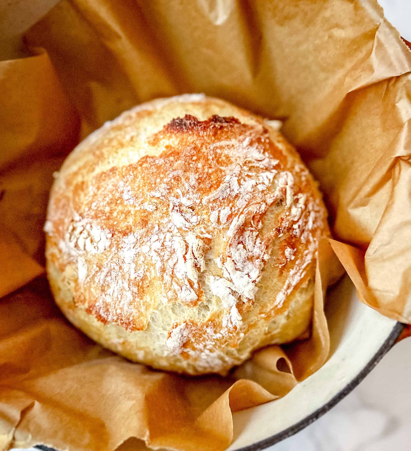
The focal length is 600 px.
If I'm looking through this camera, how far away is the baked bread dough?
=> Roughly 39.6 centimetres.
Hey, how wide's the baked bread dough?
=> Roughly 18.6 centimetres.
